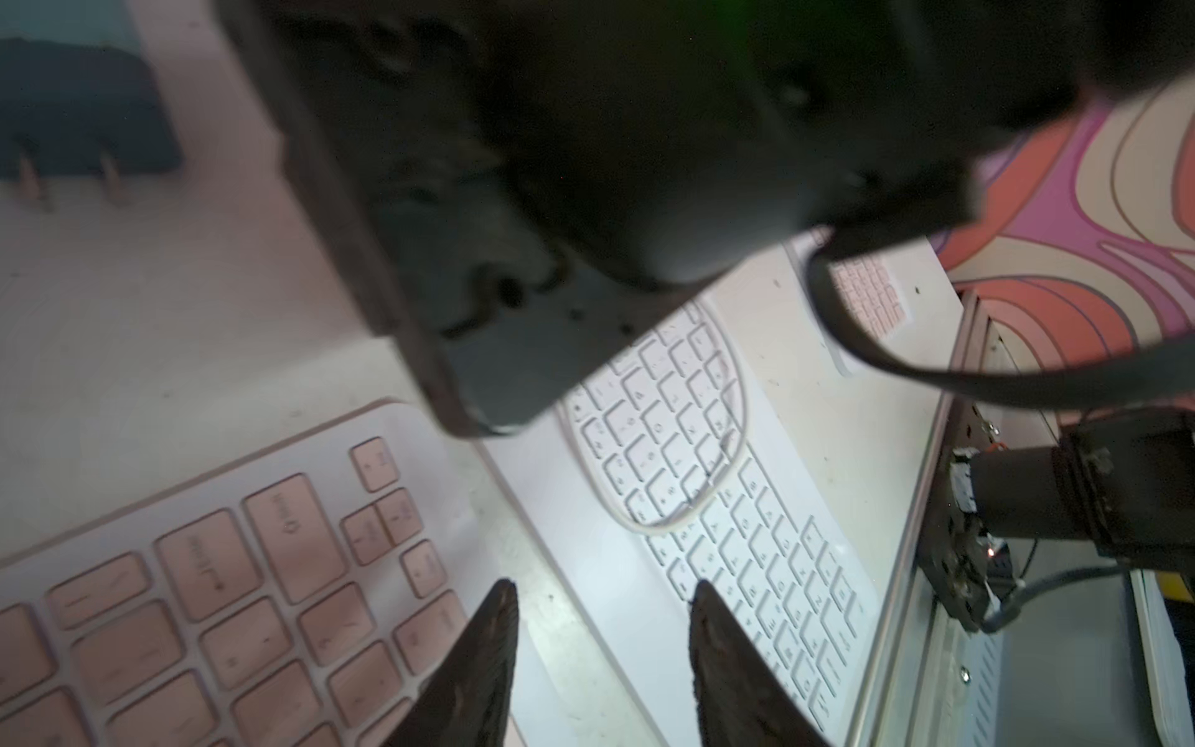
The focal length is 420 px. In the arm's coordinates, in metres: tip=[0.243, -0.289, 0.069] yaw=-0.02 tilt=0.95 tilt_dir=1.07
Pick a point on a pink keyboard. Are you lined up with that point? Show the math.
Pink keyboard: pixel (225, 614)
Going straight down, the gripper lands at: (508, 578)
Offset right in the picture ≈ -0.073 m
Offset up in the picture ≈ -0.004 m
Picture right, in the arm's axes = (cos(yaw), sin(yaw)) = (cos(-0.02), sin(-0.02)) = (1.000, -0.020)
Picture up, in the arm's axes = (-sin(yaw), cos(yaw)) = (0.020, 1.000)
Move = offset right × picture right + offset up × picture up = -0.073 × (1.000, -0.020) + (-0.004) × (0.020, 1.000) = (-0.073, -0.003) m
Goal = tip + move = (0.243, -0.289) + (-0.073, -0.003) = (0.170, -0.292) m
Length of the move = √((-0.073)² + (-0.003)²) = 0.073 m
Lined up (within 0.02 m)? 0.073 ≥ 0.02, so no
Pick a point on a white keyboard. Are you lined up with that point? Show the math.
White keyboard: pixel (745, 549)
Going straight down, the gripper lands at: (508, 578)
Offset right in the picture ≈ 0.116 m
Offset up in the picture ≈ 0.005 m
Picture right, in the arm's axes = (cos(yaw), sin(yaw)) = (cos(-0.02), sin(-0.02)) = (1.000, -0.020)
Picture up, in the arm's axes = (-sin(yaw), cos(yaw)) = (0.020, 1.000)
Move = offset right × picture right + offset up × picture up = 0.116 × (1.000, -0.020) + 0.005 × (0.020, 1.000) = (0.116, 0.003) m
Goal = tip + move = (0.243, -0.289) + (0.116, 0.003) = (0.359, -0.286) m
Length of the move = √(0.116² + 0.003²) = 0.116 m
Lined up (within 0.02 m)? 0.116 ≥ 0.02, so no
